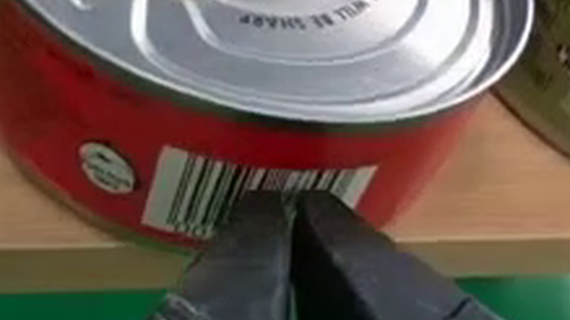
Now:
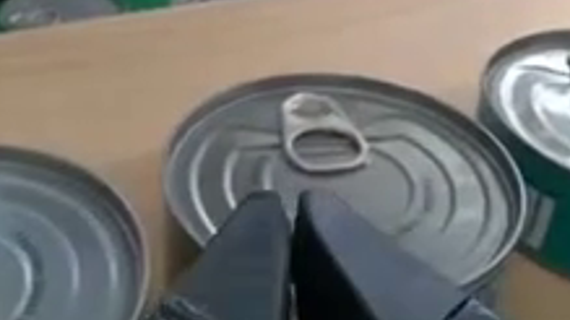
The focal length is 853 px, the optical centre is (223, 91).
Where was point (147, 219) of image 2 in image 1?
out of view
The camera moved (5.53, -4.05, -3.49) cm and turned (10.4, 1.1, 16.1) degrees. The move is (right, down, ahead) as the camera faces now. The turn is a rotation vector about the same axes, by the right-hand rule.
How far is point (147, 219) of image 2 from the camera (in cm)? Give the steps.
In image 1: out of view, so can't triangulate
Estimated depth ≈ 23.4 cm
